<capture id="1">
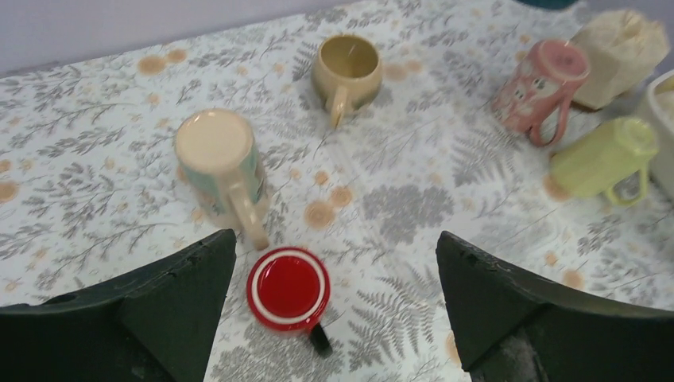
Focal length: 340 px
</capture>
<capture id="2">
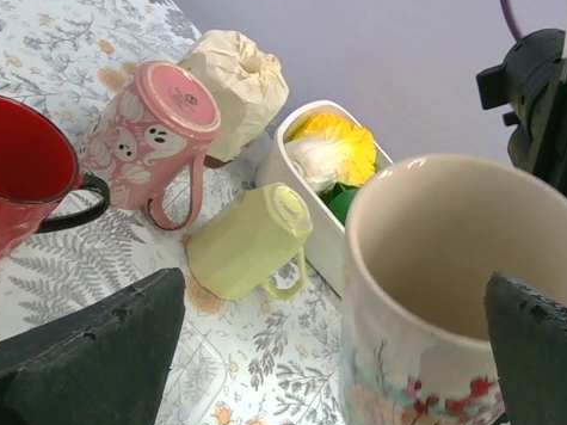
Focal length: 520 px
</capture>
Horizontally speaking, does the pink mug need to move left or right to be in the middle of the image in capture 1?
left
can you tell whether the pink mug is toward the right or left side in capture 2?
left
